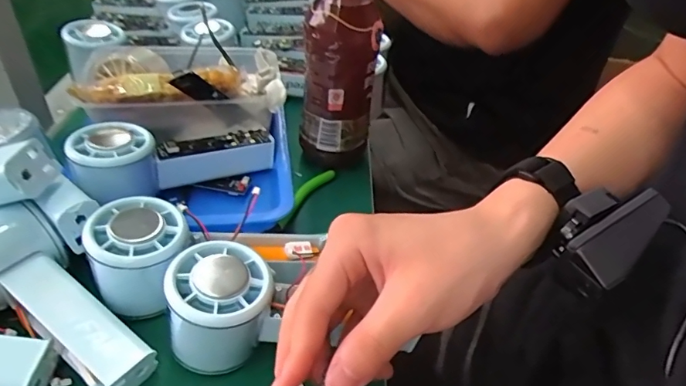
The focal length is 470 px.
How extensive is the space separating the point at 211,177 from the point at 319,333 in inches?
8.34

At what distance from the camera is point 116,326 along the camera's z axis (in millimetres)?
269

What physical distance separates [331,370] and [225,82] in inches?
9.93

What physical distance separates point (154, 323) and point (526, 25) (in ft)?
1.521

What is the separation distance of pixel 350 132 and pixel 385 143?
12.32 inches

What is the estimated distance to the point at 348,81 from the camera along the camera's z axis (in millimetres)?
377

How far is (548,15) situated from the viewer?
51.0 centimetres

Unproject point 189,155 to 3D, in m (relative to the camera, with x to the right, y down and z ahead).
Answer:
(-0.119, -0.029, 0.364)

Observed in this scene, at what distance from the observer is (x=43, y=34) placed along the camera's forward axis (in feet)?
3.581

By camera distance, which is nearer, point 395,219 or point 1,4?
point 395,219

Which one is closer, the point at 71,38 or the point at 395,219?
the point at 395,219

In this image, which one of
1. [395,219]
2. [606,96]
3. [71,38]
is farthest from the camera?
[71,38]

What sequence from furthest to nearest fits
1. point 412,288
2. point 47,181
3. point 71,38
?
point 71,38
point 47,181
point 412,288

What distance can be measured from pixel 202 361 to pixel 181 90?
0.205 metres

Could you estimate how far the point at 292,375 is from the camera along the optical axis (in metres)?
0.212

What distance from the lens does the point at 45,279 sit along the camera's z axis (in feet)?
0.913

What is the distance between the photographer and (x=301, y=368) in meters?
0.213

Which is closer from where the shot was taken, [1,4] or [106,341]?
[106,341]

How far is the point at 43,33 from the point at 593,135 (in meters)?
1.210

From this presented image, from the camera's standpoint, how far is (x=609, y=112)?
323 millimetres

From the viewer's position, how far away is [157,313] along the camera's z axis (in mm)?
302

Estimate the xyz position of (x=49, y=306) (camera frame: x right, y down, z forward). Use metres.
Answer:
(-0.167, 0.064, 0.267)

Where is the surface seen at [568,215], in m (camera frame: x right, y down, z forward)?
(0.120, 0.012, 0.250)
